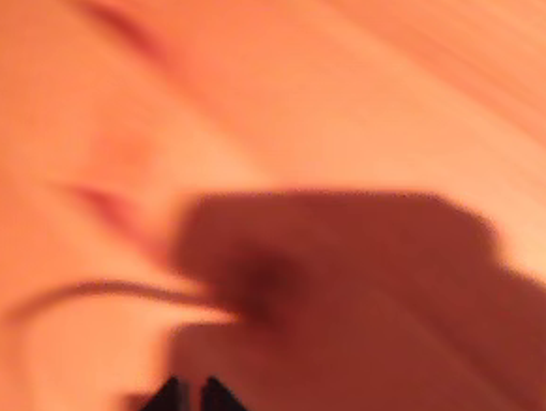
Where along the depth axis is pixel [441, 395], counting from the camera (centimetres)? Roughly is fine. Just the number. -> 24
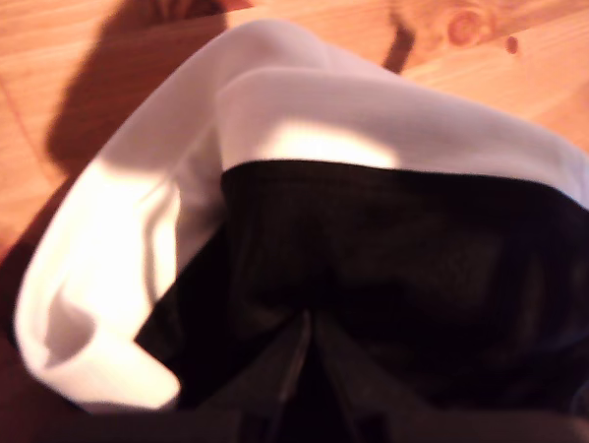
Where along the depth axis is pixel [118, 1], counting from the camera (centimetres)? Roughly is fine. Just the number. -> 18
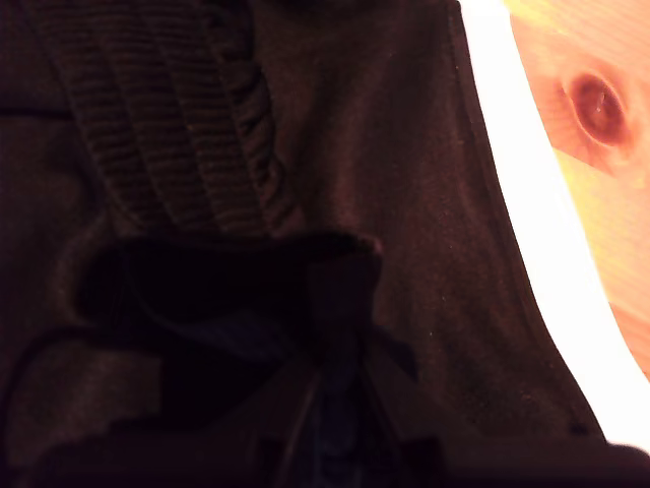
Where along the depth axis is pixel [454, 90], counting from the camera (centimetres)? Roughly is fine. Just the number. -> 18
